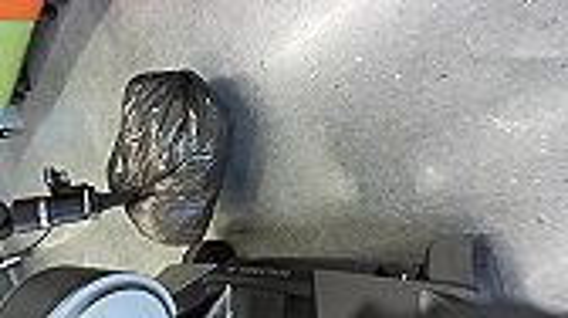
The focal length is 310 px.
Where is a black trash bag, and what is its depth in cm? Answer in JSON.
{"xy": [167, 164], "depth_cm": 56.9}
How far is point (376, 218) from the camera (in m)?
0.556
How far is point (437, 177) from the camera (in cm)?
48.1
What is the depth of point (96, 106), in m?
1.075
